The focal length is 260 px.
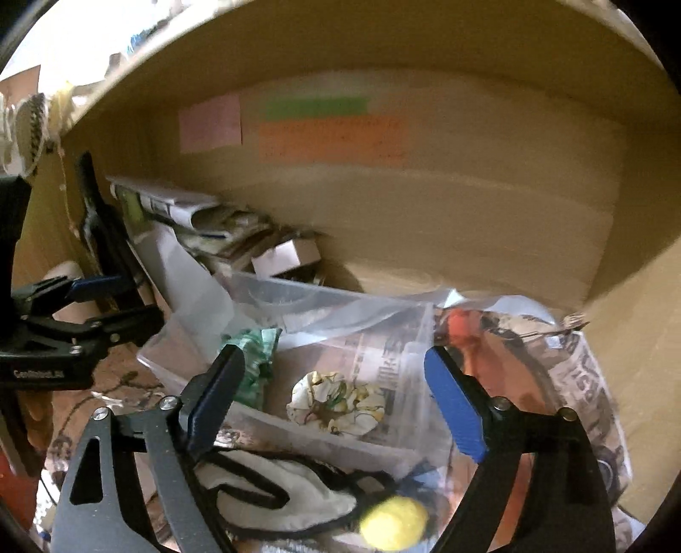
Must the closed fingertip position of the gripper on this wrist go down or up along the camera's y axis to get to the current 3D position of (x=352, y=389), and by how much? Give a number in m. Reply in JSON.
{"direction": "down", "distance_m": 0.064}

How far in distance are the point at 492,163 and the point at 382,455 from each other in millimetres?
311

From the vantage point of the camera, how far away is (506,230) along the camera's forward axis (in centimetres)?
27.8

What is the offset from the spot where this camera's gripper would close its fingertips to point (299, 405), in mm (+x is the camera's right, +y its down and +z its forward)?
(-32, 76, 90)

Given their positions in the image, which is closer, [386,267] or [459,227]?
[459,227]

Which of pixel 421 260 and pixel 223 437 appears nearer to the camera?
pixel 223 437

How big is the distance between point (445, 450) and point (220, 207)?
408 mm

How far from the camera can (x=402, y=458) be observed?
0.135m

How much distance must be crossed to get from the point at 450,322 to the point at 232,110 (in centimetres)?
44.9

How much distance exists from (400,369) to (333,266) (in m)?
0.186

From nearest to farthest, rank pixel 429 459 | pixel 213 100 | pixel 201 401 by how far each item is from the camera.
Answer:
pixel 201 401 → pixel 429 459 → pixel 213 100

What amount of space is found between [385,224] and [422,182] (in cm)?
7.6

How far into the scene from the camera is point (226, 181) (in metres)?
0.383

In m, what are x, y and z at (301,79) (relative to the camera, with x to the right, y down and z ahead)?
(-0.041, -0.259, 0.261)

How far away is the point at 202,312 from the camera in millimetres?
323

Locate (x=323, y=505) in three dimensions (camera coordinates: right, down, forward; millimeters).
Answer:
(-8, 167, 144)

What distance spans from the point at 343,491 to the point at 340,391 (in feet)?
0.317

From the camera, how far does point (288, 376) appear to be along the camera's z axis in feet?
0.895

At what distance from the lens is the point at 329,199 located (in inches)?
13.60

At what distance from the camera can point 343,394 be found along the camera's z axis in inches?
8.90

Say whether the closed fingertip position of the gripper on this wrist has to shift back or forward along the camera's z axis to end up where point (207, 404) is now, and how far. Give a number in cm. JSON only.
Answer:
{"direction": "back", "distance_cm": 5.7}

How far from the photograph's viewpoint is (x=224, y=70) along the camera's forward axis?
267 mm

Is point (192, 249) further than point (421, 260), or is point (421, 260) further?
point (421, 260)

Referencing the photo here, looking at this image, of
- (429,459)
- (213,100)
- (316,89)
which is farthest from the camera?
(213,100)

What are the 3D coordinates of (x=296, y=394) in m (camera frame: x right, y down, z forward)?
(-0.034, 0.104, 0.226)

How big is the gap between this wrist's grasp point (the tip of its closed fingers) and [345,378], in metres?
0.158

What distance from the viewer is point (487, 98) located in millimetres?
203
